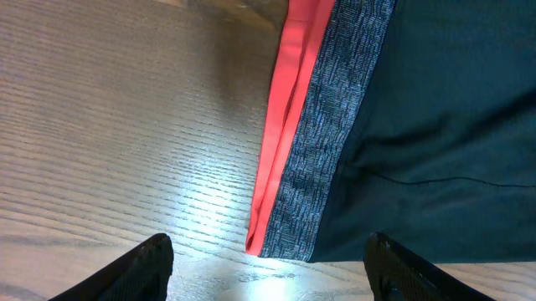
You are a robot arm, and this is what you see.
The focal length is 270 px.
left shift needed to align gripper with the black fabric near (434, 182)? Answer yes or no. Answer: no
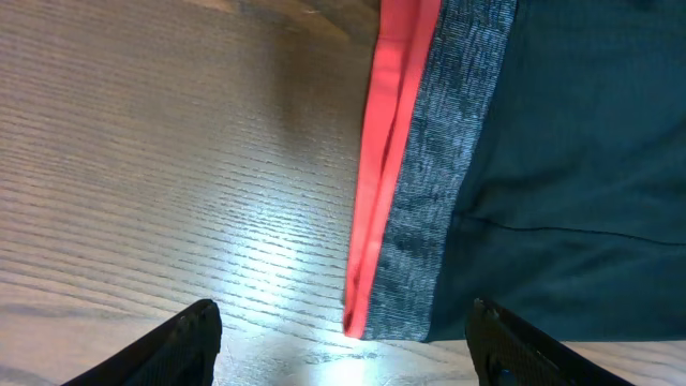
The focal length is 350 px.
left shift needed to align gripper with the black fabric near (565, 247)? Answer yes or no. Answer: no
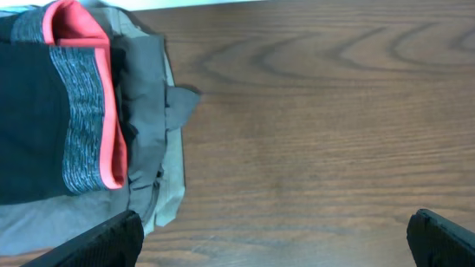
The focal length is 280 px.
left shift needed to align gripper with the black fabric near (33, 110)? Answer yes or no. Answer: yes
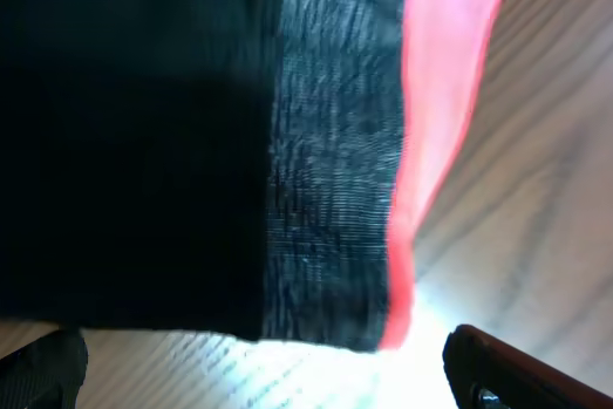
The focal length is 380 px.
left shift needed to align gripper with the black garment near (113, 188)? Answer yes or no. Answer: yes
